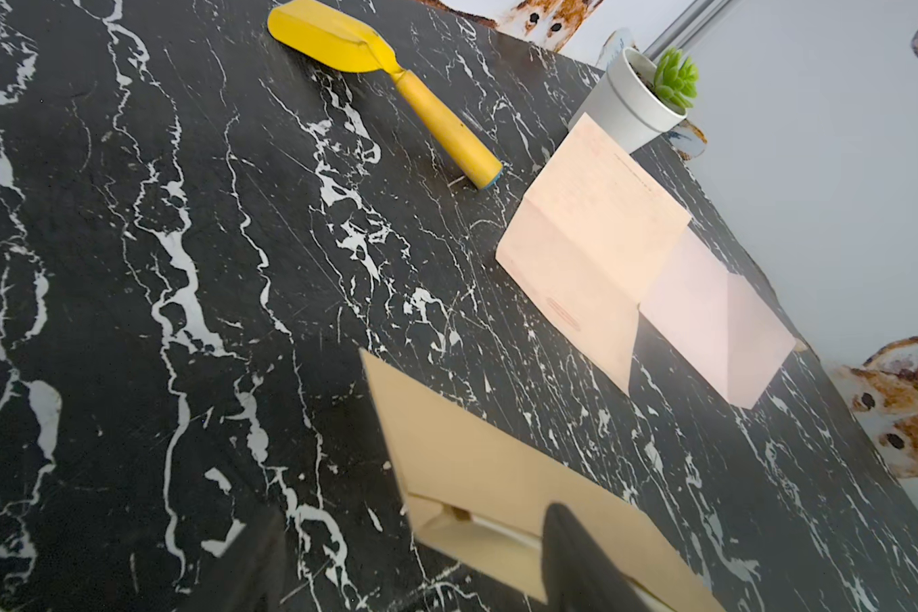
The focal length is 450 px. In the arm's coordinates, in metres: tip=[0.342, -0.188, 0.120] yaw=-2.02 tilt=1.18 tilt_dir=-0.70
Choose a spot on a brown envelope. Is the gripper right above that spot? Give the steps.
Brown envelope: pixel (599, 224)
Spot straight below the gripper: (266, 577)
Gap right in the picture ≈ 0.240 m
Gap up in the picture ≈ 0.258 m
Picture right, in the arm's axes = (cos(yaw), sin(yaw)) = (cos(-2.02), sin(-2.02)) = (-0.434, -0.901)
Picture up, in the arm's axes = (-sin(yaw), cos(yaw)) = (0.901, -0.434)
Move = gap right · picture right + gap up · picture up = 0.240 · (-0.434, -0.901) + 0.258 · (0.901, -0.434) = (0.128, -0.328) m
Target = tip + move = (0.342, -0.188) + (0.128, -0.328) = (0.470, -0.516) m
Length of the move = √(0.128² + (-0.328)²) = 0.352 m
Lined up (within 0.02 m)? 0.352 ≥ 0.02, so no
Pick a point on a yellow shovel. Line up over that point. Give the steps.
Yellow shovel: pixel (305, 24)
Spot straight below the gripper: (266, 577)
Gap right in the picture ≈ -0.040 m (measured parallel to the ground, though from here the point appears right of the landing spot)
Gap up in the picture ≈ 0.304 m
Picture right, in the arm's axes = (cos(yaw), sin(yaw)) = (cos(-2.02), sin(-2.02)) = (-0.434, -0.901)
Picture up, in the arm's axes = (-sin(yaw), cos(yaw)) = (0.901, -0.434)
Move = gap right · picture right + gap up · picture up = -0.040 · (-0.434, -0.901) + 0.304 · (0.901, -0.434) = (0.291, -0.096) m
Target = tip + move = (0.342, -0.188) + (0.291, -0.096) = (0.633, -0.284) m
Length of the move = √(0.291² + (-0.096)²) = 0.306 m
Lined up before the move (within 0.02 m)? 0.306 ≥ 0.02, so no
